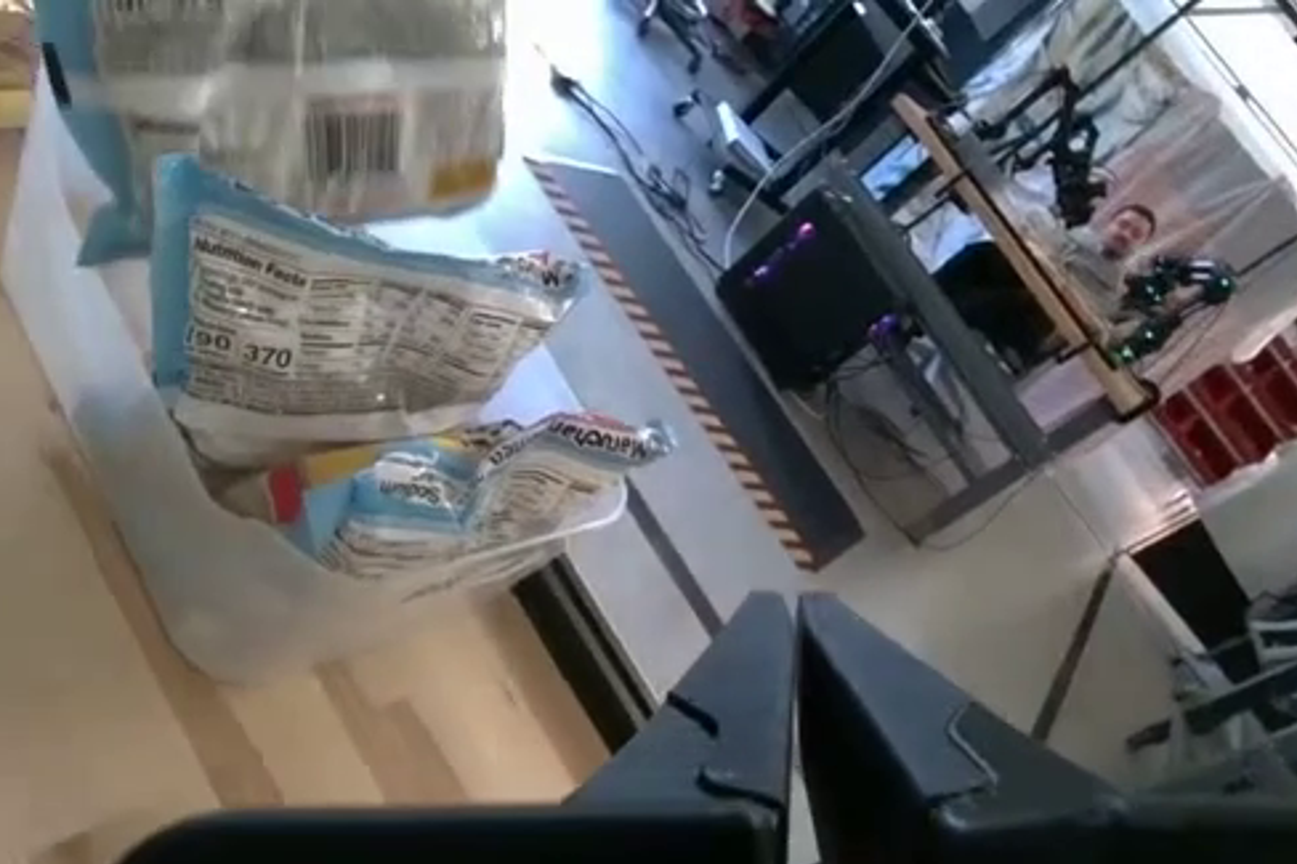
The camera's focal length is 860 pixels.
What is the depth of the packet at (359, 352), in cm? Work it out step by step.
Physical span ≈ 10.1 cm
Opposite edges: (153, 296), (496, 390)
Apparent span = √((496 − 153)² + (390 − 296)²) = 356 px
Distance from the camera = focal length × physical span ÷ apparent span = 860 × 10.1 ÷ 356 = 24.4 cm
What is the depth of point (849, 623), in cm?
9.2
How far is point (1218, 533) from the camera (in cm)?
490.4
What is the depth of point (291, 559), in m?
0.206
